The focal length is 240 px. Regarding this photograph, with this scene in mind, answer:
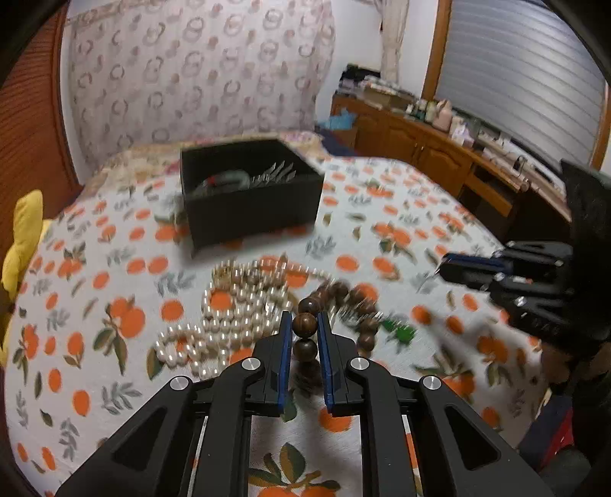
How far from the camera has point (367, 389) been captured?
2.60 inches

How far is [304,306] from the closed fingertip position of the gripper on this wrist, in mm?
9

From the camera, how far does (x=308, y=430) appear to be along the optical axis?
0.115 m

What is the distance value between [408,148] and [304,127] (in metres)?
1.083

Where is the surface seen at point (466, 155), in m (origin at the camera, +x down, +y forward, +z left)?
(-0.599, 1.010, -0.917)

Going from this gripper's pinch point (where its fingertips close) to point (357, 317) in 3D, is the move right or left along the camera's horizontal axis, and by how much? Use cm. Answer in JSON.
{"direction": "right", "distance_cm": 4.0}

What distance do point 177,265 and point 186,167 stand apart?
13.6 cm

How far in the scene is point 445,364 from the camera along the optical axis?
15.2 centimetres

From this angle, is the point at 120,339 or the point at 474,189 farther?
the point at 474,189

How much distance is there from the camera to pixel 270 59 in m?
1.425

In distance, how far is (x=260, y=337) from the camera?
151 mm

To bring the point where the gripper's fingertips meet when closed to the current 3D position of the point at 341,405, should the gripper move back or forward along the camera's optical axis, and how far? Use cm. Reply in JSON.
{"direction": "back", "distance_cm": 6.5}

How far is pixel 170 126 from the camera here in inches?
58.77

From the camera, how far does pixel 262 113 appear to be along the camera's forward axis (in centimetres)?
178.0

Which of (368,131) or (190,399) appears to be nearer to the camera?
(190,399)

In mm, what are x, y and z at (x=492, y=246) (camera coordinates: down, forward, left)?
(-23, 287, -299)

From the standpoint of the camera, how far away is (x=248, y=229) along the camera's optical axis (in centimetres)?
21.5

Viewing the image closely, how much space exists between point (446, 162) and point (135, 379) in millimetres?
1570

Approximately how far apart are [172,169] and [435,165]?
1.479 meters

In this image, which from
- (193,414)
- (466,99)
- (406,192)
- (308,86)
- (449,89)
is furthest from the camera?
(308,86)

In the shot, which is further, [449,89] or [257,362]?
[449,89]

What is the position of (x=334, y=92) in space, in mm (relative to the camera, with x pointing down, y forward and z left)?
(-1646, 1876, -283)

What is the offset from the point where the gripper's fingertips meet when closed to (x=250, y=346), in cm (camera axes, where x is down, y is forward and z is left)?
(2.4, 2.0, 3.7)

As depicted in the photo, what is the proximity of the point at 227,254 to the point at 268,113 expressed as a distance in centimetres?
207.9

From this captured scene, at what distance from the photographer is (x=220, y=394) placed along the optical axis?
63mm

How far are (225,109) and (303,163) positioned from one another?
1940 mm

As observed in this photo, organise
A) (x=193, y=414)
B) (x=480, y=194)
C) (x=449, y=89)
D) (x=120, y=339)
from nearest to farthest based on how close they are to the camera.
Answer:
(x=193, y=414)
(x=120, y=339)
(x=480, y=194)
(x=449, y=89)
